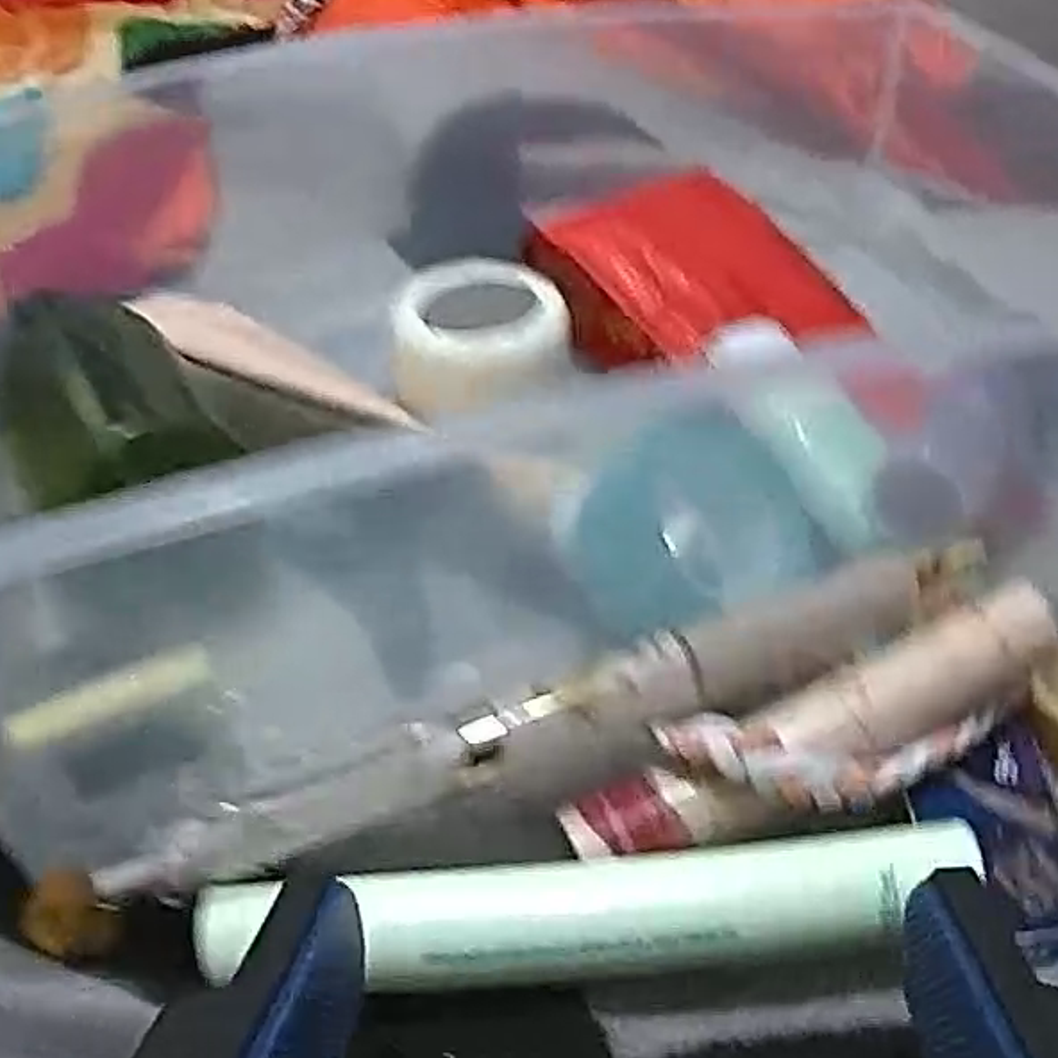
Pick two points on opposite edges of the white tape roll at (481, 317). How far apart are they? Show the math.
Physical size ≈ 3.9 cm
Opposite edges: (389, 358), (565, 303)
Size in the image = √((565 − 389)² + (358 − 303)²) = 184 px
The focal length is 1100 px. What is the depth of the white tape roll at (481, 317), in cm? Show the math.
Distance = focal length × physical size ÷ size in the image = 1100 × 3.9 ÷ 184 = 23.3 cm
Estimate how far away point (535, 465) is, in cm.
12.7
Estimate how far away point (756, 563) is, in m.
0.159
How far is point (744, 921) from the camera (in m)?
0.139
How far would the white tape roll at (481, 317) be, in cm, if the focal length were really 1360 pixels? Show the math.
Distance = focal length × physical size ÷ size in the image = 1360 × 3.9 ÷ 184 = 28.8 cm
